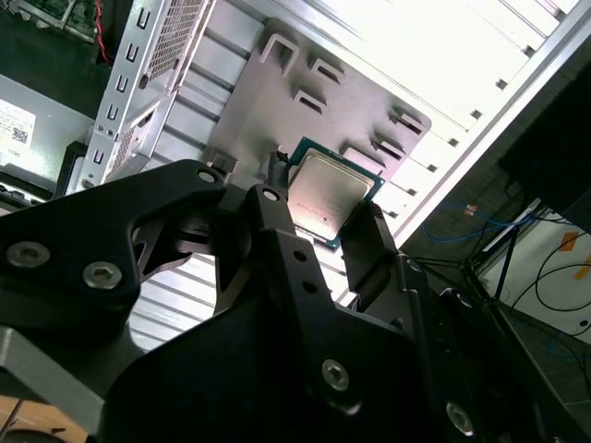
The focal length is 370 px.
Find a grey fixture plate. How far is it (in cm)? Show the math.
Location: (294, 92)
Edge pixels: (236, 86), (394, 169)
Apparent size = √((394 − 236)² + (169 − 86)²) = 178 px
Real size ≈ 21.1 cm
Depth = focal length × real size ÷ apparent size = 370 × 21.1 ÷ 178 = 43.9 cm
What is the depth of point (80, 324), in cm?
6.1
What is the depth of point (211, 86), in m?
0.41
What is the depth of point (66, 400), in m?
0.06
